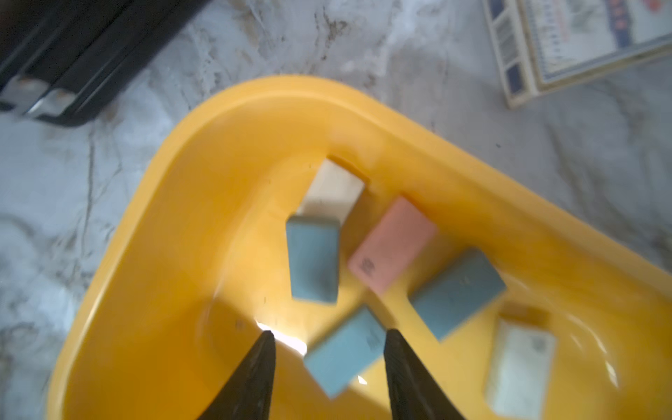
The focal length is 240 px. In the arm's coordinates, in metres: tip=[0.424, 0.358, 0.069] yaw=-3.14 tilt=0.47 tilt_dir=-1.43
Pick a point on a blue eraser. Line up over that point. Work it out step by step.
Blue eraser: at (345, 354)
Where the gripper would land: (337, 306)
Error right in the picture ≈ 0.004 m
Error up in the picture ≈ -0.019 m
Picture right, in the arm's axes = (cos(yaw), sin(yaw)) = (cos(-3.14), sin(-3.14)) = (-1.000, -0.002)
Picture up, in the arm's axes = (-sin(yaw), cos(yaw)) = (0.002, -1.000)
Move = error right × picture right + error up × picture up = 0.004 × (-1.000, -0.002) + (-0.019) × (0.002, -1.000) = (-0.004, 0.019) m
Goal = tip + move = (0.424, 0.358) + (-0.004, 0.019) = (0.420, 0.377) m
Length of the move = √((-0.004)² + 0.019²) = 0.019 m
Already lined up (within 0.02 m)? 0.019 < 0.02, so yes
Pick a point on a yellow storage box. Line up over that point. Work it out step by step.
Yellow storage box: at (163, 217)
Where the gripper would land: (337, 306)
Error right in the picture ≈ -0.056 m
Error up in the picture ≈ 0.048 m
Picture right, in the arm's axes = (cos(yaw), sin(yaw)) = (cos(-3.14), sin(-3.14)) = (-1.000, -0.002)
Picture up, in the arm's axes = (-sin(yaw), cos(yaw)) = (0.002, -1.000)
Move = error right × picture right + error up × picture up = -0.056 × (-1.000, -0.002) + 0.048 × (0.002, -1.000) = (0.056, -0.048) m
Goal = tip + move = (0.424, 0.358) + (0.056, -0.048) = (0.480, 0.310) m
Length of the move = √(0.056² + (-0.048)²) = 0.074 m
Already lined up (within 0.02 m)? 0.074 ≥ 0.02, so no
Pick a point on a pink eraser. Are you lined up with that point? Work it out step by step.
Pink eraser: at (393, 247)
Where the gripper would land: (337, 306)
Error right in the picture ≈ 0.028 m
Error up in the picture ≈ 0.033 m
Picture right, in the arm's axes = (cos(yaw), sin(yaw)) = (cos(-3.14), sin(-3.14)) = (-1.000, -0.002)
Picture up, in the arm's axes = (-sin(yaw), cos(yaw)) = (0.002, -1.000)
Move = error right × picture right + error up × picture up = 0.028 × (-1.000, -0.002) + 0.033 × (0.002, -1.000) = (-0.028, -0.033) m
Goal = tip + move = (0.424, 0.358) + (-0.028, -0.033) = (0.396, 0.325) m
Length of the move = √((-0.028)² + (-0.033)²) = 0.043 m
Lined up (within 0.02 m)? 0.043 ≥ 0.02, so no
